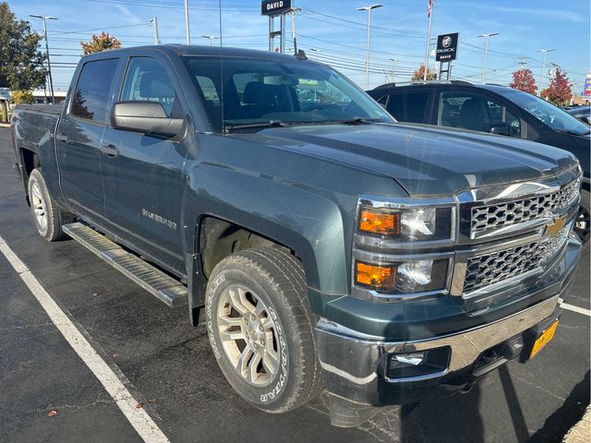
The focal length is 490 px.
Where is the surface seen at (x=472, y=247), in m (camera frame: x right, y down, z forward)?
(0.74, 0.11, 2.04)

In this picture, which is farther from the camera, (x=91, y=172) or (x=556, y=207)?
(x=91, y=172)

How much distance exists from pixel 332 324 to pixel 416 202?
622 millimetres

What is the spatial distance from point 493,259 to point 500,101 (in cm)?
454

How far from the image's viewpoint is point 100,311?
3977 millimetres

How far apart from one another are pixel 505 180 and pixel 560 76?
193 feet

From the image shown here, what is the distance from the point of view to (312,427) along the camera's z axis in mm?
2617

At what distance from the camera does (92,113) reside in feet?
13.8

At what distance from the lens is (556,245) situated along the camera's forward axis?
267cm

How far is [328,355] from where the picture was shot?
2.10 metres

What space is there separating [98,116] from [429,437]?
3.46 m

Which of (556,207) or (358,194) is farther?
(556,207)

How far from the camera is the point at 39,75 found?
129ft

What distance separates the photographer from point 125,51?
3.91 metres

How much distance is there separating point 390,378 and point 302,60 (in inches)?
114

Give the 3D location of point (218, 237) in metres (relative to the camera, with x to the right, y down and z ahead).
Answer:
(-0.46, 0.10, 2.90)

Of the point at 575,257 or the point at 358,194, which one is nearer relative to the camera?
the point at 358,194

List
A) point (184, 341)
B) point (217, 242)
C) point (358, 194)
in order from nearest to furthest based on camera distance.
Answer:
point (358, 194)
point (217, 242)
point (184, 341)

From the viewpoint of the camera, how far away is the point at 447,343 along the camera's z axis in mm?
2018

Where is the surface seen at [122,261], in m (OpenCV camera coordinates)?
(-1.39, 0.32, 3.91)

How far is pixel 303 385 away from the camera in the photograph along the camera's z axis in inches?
92.0

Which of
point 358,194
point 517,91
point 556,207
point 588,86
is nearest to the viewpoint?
point 358,194

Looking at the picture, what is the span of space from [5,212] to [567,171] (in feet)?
24.7
